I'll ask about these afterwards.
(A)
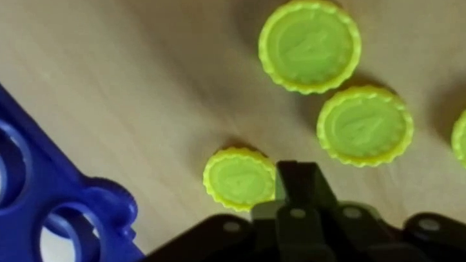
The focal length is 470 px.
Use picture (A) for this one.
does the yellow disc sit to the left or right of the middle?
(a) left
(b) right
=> b
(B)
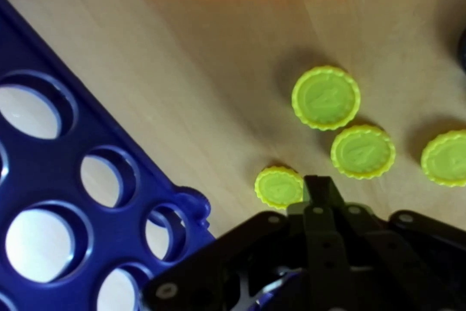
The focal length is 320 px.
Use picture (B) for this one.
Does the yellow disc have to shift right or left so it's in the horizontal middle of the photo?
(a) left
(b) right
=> a
